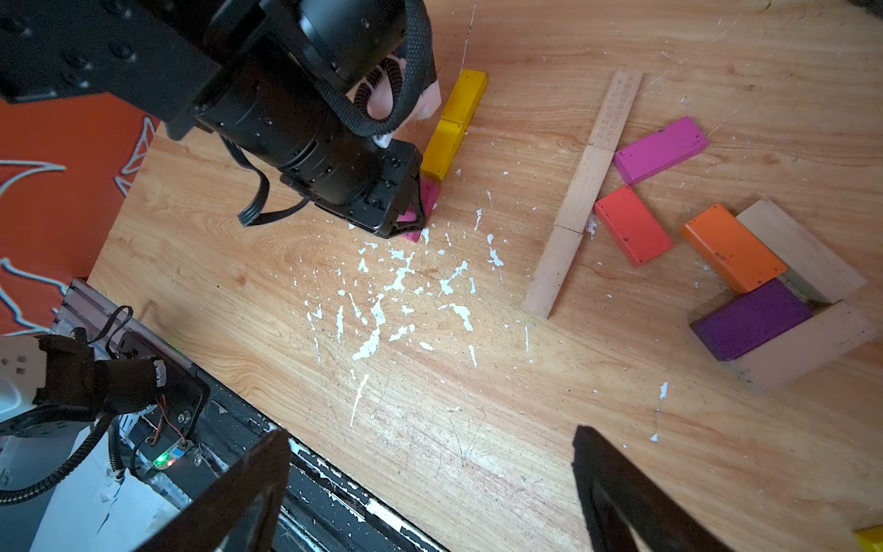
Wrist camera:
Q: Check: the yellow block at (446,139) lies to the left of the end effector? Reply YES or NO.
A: NO
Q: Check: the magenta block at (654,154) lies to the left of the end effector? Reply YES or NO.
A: NO
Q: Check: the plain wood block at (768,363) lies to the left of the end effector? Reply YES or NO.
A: NO
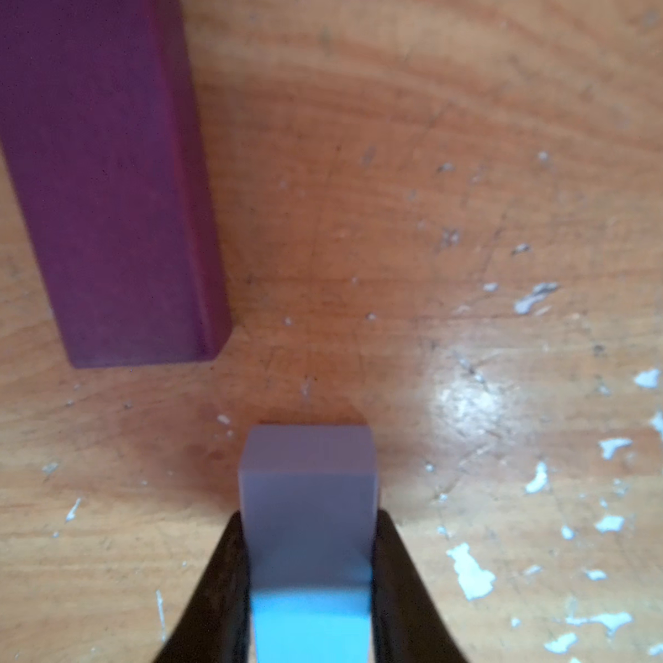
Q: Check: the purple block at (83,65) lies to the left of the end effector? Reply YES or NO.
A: YES
